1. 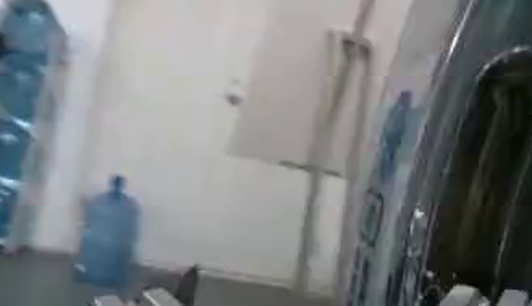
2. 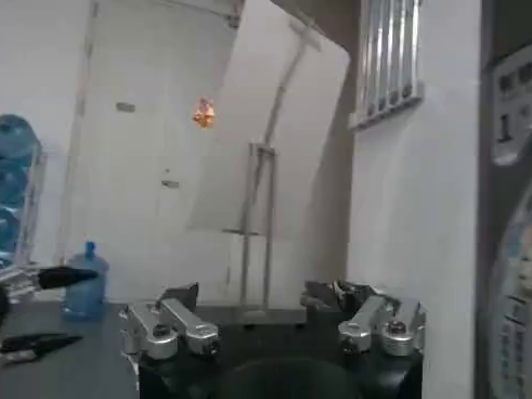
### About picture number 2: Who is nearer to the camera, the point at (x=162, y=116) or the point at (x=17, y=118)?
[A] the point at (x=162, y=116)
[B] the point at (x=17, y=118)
B

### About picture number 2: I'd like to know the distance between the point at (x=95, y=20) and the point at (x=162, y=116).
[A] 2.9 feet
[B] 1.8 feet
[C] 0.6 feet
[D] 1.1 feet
A

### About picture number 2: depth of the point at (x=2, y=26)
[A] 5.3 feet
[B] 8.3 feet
B

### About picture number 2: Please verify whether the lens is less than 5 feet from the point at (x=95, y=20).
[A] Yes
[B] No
B

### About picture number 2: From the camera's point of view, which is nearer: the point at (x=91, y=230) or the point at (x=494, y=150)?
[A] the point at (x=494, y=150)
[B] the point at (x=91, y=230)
A

